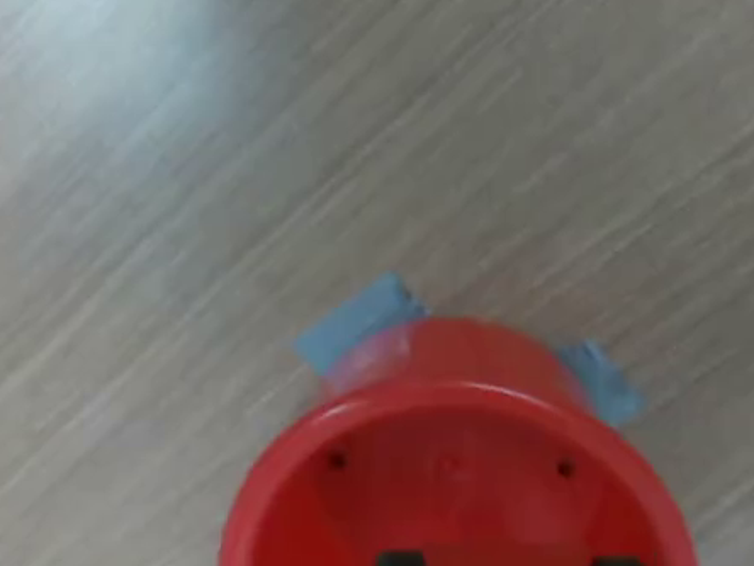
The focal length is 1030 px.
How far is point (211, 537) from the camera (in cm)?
29.7
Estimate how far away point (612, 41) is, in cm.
25.1
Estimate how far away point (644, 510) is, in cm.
19.8
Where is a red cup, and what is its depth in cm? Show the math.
Location: (269, 512)
Edge pixels: (240, 491), (666, 491)
Apparent span = 666 − 240 = 426 px
Physical span ≈ 8.3 cm
Depth = focal length × physical span / apparent span = 1030 × 8.3 / 426 = 20.1 cm
